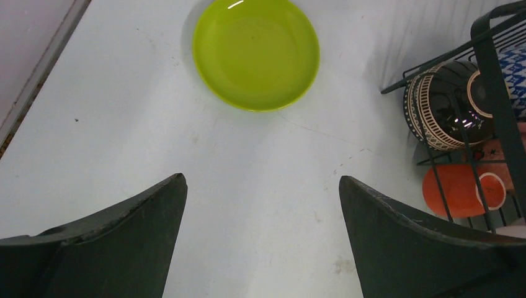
The arm's lateral step to align the jaws with the orange cup at x=455, y=174 is 8.3 in to the right.
The side offset from the fingertips to the lime-green plate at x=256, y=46 works out to 0.3 in to the left.
The approach-axis offset between the TCP and the orange cup at x=455, y=174 is 3.2 in.
